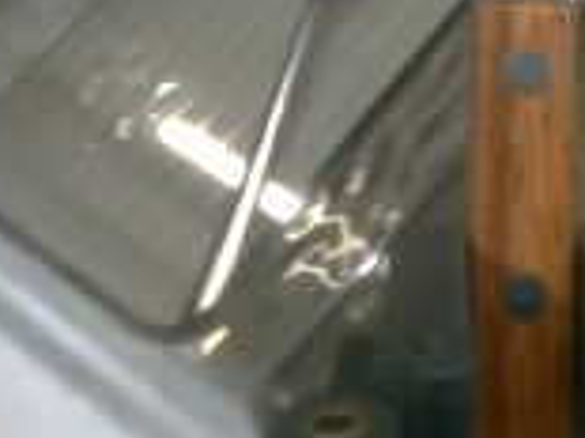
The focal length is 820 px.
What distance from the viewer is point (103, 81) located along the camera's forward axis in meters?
0.286

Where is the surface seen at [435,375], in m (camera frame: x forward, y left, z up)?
(0.067, -0.012, -0.013)

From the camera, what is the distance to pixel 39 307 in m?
0.256

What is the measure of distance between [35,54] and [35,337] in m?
0.100

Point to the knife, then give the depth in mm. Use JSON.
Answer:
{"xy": [522, 160], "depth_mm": 86}

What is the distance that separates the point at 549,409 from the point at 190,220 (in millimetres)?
181

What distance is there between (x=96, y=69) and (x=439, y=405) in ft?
0.797

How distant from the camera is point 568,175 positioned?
87mm

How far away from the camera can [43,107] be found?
287 millimetres

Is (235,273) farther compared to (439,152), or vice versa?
(235,273)

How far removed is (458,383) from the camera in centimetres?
6.7

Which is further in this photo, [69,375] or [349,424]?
[69,375]

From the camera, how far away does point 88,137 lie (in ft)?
0.909

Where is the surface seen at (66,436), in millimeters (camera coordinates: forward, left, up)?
(237, 60, -59)

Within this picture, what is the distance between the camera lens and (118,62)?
0.289 meters

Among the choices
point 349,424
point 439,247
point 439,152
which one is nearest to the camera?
point 349,424

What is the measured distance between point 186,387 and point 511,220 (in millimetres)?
163

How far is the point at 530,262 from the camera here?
0.087 meters
